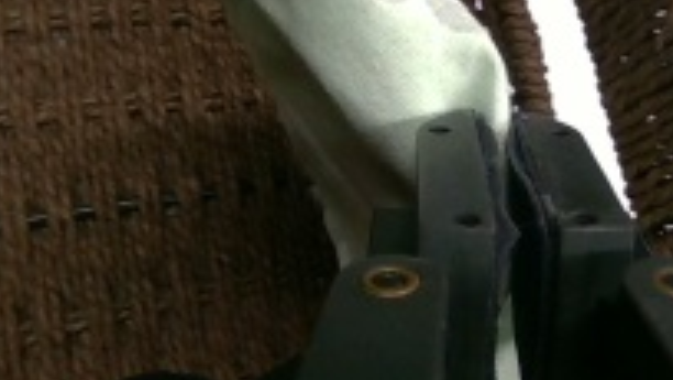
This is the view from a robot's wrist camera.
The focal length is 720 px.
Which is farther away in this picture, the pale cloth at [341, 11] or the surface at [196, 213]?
The surface at [196, 213]
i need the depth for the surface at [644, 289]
7.2 centimeters
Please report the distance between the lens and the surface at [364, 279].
7.5 centimeters
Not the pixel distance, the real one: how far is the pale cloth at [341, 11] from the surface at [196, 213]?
10.7 centimeters
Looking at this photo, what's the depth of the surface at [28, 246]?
19.3 centimeters
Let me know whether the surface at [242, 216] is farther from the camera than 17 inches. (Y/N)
N
